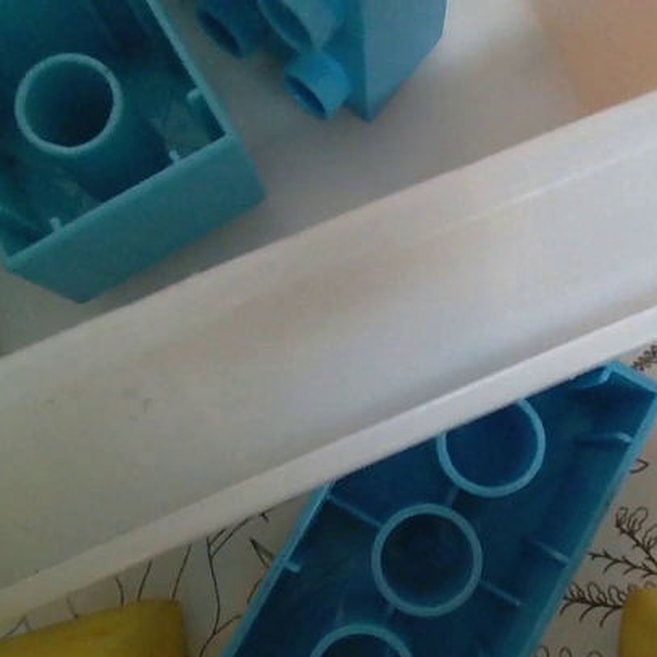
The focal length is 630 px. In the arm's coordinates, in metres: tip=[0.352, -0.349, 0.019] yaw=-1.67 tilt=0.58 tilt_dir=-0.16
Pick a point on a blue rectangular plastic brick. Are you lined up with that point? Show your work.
Blue rectangular plastic brick: at (407, 590)
Where the gripper would land: (404, 618)
Offset right in the picture ≈ -0.001 m
Offset up in the picture ≈ 0.007 m
Picture right, in the arm's axes = (cos(yaw), sin(yaw)) = (cos(-1.67), sin(-1.67)) = (-0.099, -0.995)
Picture up, in the arm's axes = (-sin(yaw), cos(yaw)) = (0.995, -0.099)
Move = offset right × picture right + offset up × picture up = -0.001 × (-0.099, -0.995) + 0.007 × (0.995, -0.099) = (0.007, 0.000) m
Target = tip + move = (0.352, -0.349) + (0.007, 0.000) = (0.359, -0.349) m
Length of the move = √(0.007² + 0.000²) = 0.007 m
Lined up (within 0.02 m)? 0.007 < 0.02, so yes
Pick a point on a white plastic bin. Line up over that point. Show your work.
White plastic bin: at (551, 205)
Where the gripper would land: (404, 618)
Offset right in the picture ≈ 0.011 m
Offset up in the picture ≈ 0.044 m
Picture right, in the arm's axes = (cos(yaw), sin(yaw)) = (cos(-1.67), sin(-1.67)) = (-0.099, -0.995)
Picture up, in the arm's axes = (-sin(yaw), cos(yaw)) = (0.995, -0.099)
Move = offset right × picture right + offset up × picture up = 0.011 × (-0.099, -0.995) + 0.044 × (0.995, -0.099) = (0.043, -0.015) m
Target = tip + move = (0.352, -0.349) + (0.043, -0.015) = (0.395, -0.364) m
Length of the move = √(0.043² + (-0.015)²) = 0.046 m
Lined up before the move (within 0.02 m)? 0.046 ≥ 0.02, so no
